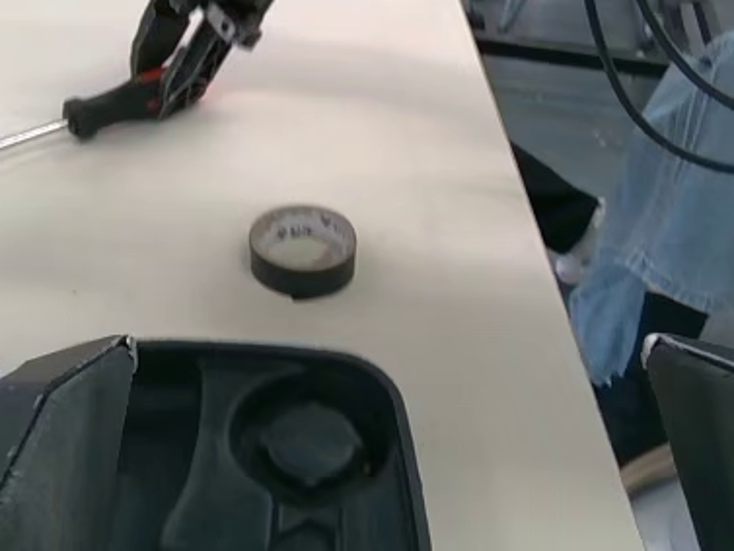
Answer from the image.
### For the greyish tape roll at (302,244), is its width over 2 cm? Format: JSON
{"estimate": true}

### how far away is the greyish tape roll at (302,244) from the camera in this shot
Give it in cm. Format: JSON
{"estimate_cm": 36}

